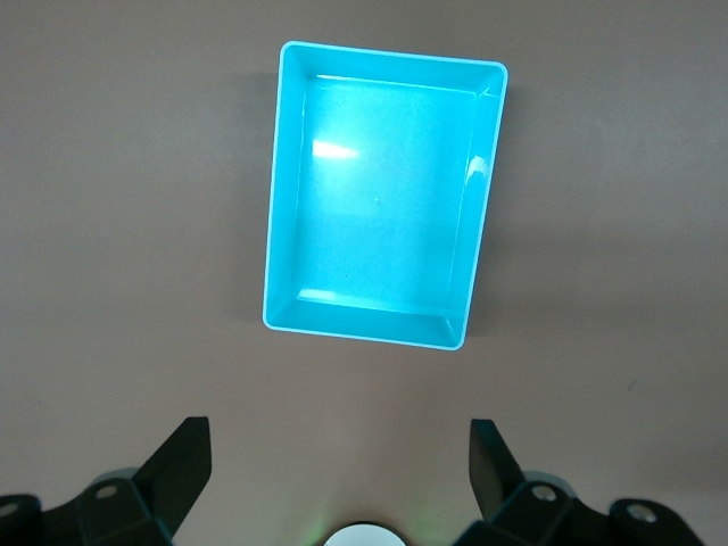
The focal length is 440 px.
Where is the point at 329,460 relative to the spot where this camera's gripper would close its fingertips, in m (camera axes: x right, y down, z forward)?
(-0.049, 0.219, 0.513)

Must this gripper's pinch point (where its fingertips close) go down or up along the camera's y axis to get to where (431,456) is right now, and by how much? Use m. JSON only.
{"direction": "down", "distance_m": 0.210}

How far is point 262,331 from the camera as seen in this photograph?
0.636m

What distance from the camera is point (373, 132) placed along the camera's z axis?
573mm

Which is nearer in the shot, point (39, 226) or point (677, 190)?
point (677, 190)

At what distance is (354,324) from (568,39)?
44.4cm

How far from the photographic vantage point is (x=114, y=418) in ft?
2.212

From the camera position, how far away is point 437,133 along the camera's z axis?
570 mm

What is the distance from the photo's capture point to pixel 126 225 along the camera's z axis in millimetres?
609

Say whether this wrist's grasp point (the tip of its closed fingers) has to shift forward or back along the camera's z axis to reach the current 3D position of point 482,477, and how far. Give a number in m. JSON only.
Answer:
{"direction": "back", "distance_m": 0.030}

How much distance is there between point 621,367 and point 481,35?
493 mm

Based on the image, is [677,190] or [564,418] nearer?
[677,190]

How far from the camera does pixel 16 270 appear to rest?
0.628 m

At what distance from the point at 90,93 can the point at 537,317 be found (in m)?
0.674

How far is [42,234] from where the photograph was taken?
0.616 meters

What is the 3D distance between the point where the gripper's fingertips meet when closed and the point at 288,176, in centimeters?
43.2

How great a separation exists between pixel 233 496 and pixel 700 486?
720 millimetres

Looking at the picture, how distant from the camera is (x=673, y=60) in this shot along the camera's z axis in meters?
0.542

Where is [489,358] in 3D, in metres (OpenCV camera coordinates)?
(0.176, 0.117, 0.634)

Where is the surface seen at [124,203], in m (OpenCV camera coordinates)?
(-0.334, -0.103, 0.602)

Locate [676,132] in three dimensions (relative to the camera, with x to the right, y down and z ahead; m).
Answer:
(0.395, -0.186, 0.559)

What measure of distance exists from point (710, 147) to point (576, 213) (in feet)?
0.602

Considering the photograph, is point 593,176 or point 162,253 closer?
point 593,176

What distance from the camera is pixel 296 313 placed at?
0.580 metres

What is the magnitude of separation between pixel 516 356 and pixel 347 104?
1.374ft
